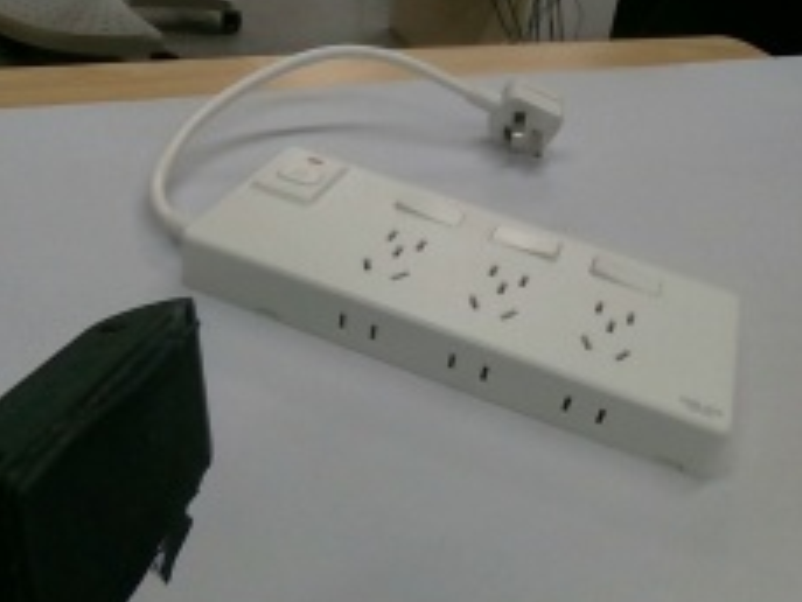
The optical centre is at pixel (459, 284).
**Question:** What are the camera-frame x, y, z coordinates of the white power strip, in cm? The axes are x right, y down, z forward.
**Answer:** (3.7, 1.6, 28.2)

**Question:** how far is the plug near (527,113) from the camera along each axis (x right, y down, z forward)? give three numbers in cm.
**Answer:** (3.7, -9.3, 41.7)

